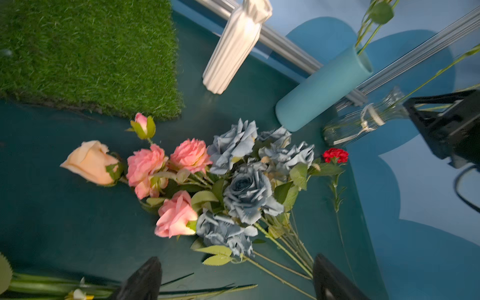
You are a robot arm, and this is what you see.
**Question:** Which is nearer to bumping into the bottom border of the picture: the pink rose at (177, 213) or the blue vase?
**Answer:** the pink rose

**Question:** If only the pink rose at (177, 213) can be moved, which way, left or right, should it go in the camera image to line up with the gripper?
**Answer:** right

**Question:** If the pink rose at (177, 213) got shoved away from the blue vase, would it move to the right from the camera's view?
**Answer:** no

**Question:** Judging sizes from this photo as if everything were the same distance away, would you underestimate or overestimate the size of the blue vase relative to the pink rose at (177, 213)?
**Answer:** underestimate

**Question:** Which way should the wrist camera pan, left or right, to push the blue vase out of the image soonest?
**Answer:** left

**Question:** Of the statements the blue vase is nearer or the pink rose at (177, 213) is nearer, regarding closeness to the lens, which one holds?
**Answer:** the pink rose is nearer

